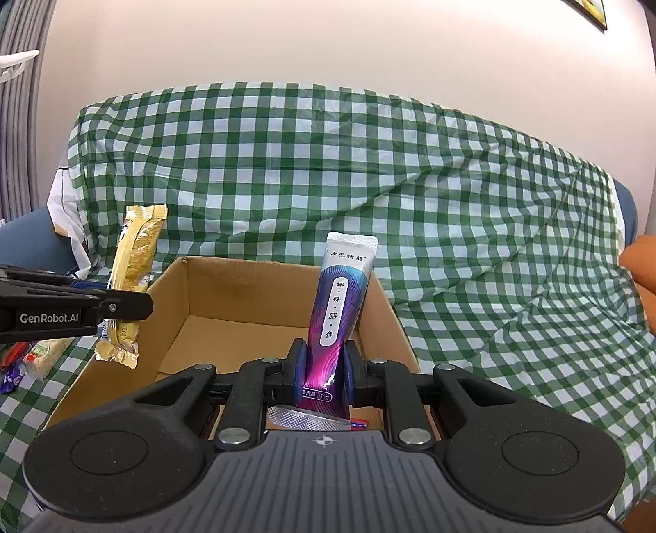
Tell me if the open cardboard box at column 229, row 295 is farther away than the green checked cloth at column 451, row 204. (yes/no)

no

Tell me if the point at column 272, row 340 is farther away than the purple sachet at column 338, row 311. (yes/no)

yes

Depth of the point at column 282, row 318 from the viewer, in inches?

17.8

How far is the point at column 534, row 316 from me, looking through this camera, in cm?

59.1

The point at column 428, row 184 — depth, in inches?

25.5

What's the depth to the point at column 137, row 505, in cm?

3.2

